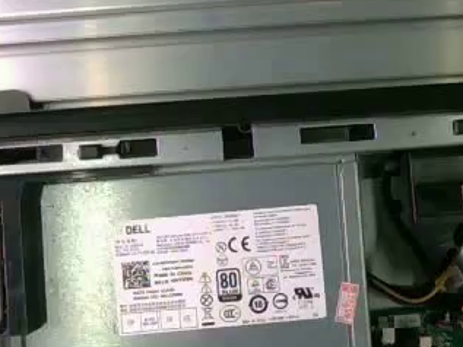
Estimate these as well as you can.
3D distance between the spot at pixel (429, 22) and the spot at pixel (274, 257) (m): 0.24
estimated 3D distance, the spot at pixel (437, 117) to the spot at pixel (231, 297) (m): 0.10
the spot at pixel (155, 206) distance to camera (m): 0.22
depth order the spot at pixel (429, 22) vs the spot at pixel (310, 133) - farther: spot at pixel (429, 22)
